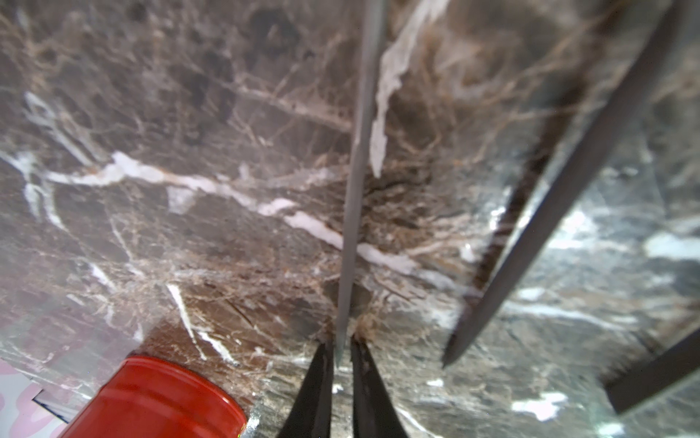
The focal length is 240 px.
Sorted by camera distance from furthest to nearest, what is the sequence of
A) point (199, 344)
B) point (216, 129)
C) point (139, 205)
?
point (199, 344) > point (139, 205) > point (216, 129)

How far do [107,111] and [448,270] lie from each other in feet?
0.327

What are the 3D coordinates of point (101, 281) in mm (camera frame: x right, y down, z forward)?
(-111, 28, 113)

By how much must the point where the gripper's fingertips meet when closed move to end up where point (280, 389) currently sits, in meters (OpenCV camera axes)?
(-0.033, 0.034, 0.034)

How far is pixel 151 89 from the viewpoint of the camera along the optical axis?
0.193 feet

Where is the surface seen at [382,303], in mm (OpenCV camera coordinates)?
(13, 26, 79)

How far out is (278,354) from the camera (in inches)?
4.37

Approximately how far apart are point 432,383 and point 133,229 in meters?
0.124

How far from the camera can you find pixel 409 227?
0.205ft

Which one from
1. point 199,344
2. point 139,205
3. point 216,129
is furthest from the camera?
point 199,344

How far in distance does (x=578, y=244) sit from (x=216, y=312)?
12.2 cm

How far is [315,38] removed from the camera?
0.151 ft

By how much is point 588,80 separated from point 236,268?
0.322ft

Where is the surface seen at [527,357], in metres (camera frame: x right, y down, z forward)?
(0.059, 0.041, 0.077)

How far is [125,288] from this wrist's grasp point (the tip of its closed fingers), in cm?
10.1

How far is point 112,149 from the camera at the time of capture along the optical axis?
0.232 feet

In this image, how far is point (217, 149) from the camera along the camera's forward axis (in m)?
0.063

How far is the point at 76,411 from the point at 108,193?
380 mm

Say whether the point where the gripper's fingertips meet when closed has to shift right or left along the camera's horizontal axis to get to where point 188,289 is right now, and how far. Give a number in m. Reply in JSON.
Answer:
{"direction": "left", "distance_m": 0.063}

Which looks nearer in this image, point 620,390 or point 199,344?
point 620,390

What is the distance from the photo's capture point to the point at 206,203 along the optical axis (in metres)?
0.074

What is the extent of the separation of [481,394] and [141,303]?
0.495 ft

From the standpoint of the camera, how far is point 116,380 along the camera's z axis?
139mm

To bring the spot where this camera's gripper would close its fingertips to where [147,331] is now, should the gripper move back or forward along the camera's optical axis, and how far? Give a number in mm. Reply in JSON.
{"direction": "forward", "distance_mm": 34}

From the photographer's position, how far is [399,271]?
7.1 centimetres
